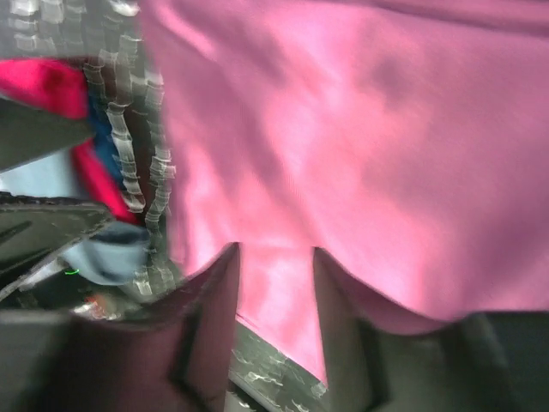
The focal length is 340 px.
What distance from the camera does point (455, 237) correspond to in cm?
15.5

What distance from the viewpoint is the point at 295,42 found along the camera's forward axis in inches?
6.58

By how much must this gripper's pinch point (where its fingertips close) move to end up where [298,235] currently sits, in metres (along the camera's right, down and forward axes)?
(0.015, -0.003, 0.067)

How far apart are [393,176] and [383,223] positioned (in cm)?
2.7

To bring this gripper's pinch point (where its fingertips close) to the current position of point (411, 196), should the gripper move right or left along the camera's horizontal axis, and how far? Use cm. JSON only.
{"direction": "right", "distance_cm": 6.5}

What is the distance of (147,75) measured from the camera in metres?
0.248

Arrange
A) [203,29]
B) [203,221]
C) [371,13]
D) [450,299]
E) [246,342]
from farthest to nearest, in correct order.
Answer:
1. [246,342]
2. [203,221]
3. [203,29]
4. [450,299]
5. [371,13]

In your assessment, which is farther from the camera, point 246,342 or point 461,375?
point 246,342

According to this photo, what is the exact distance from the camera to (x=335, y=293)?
0.091 meters

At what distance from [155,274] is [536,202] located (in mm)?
346

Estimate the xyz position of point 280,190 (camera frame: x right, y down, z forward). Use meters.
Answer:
(0.001, -0.012, 0.209)

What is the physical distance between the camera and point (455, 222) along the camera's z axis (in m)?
0.152

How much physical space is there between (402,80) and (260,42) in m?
0.080

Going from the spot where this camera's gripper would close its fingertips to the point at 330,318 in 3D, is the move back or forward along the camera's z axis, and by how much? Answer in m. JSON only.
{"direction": "back", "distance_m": 0.056}

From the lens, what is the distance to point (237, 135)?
0.703 ft

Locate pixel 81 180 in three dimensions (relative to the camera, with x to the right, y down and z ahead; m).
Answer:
(-0.182, -0.027, 0.309)

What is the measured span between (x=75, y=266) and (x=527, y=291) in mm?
370

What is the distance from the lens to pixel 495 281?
15.1cm

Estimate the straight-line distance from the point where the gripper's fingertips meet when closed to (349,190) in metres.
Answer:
0.058

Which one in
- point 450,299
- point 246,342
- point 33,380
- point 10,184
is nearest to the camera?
point 33,380

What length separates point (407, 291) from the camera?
0.593 feet

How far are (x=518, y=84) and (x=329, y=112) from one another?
0.078 metres

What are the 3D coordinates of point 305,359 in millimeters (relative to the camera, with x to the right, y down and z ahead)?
(22, 116, 260)

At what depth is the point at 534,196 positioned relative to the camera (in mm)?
129

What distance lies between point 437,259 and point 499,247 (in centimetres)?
2.8

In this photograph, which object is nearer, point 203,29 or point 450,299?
point 450,299
